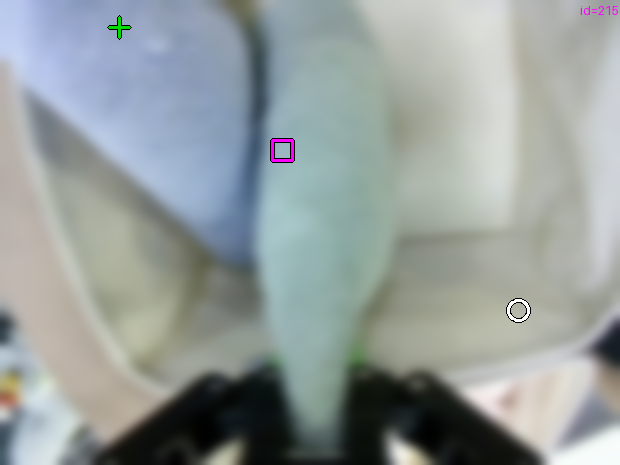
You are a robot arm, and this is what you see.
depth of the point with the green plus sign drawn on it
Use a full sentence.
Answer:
The point with the green plus sign drawn on it is at a depth of 7.8cm.
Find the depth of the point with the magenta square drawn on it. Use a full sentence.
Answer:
In camera coordinates, the point with the magenta square drawn on it has a depth of 13.0cm.
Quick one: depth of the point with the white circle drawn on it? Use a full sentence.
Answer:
The range from the camera to the point with the white circle drawn on it is 18.7cm.
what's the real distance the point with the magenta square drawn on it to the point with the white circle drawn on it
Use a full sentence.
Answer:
From the point with the magenta square drawn on it to the point with the white circle drawn on it it is 16.8cm.
